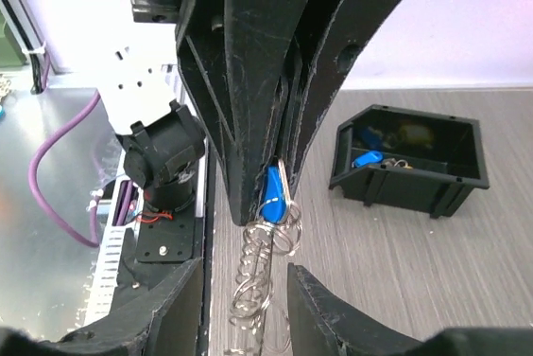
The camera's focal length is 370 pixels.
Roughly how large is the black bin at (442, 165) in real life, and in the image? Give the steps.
Physical size ≈ 18.4 cm
Edge pixels: (336, 150), (486, 173)
Size in the image = √((486 - 336)² + (173 - 150)²) = 152 px
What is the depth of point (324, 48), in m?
0.11
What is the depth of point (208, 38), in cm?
13.6
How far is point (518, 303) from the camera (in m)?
0.43
